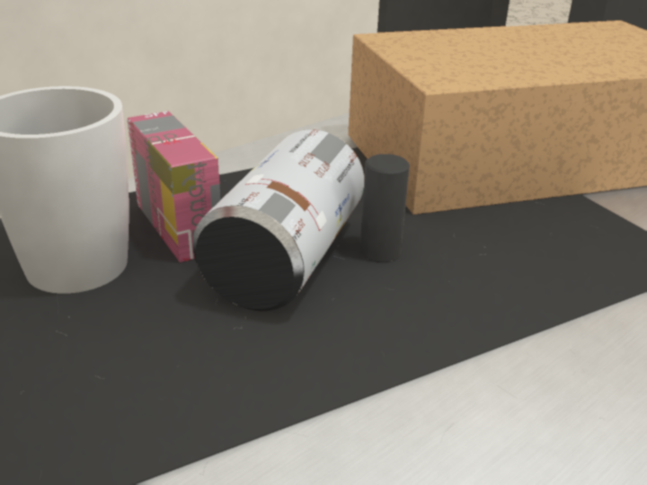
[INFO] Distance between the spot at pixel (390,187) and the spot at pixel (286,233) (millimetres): 84 mm
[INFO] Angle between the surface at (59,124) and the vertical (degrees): 2 degrees
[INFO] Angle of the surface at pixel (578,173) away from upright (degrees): 0 degrees
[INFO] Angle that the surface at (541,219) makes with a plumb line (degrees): 90 degrees
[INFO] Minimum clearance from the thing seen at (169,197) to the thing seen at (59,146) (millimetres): 19 mm
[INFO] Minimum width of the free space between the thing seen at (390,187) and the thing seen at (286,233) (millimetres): 7 mm
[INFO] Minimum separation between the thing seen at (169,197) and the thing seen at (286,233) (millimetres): 7 mm
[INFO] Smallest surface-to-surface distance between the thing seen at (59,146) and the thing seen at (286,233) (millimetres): 49 mm
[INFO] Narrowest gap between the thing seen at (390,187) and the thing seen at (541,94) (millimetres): 44 mm
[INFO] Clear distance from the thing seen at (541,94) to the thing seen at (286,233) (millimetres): 42 mm
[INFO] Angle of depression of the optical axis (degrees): 31 degrees
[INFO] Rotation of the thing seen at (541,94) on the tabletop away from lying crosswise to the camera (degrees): 17 degrees
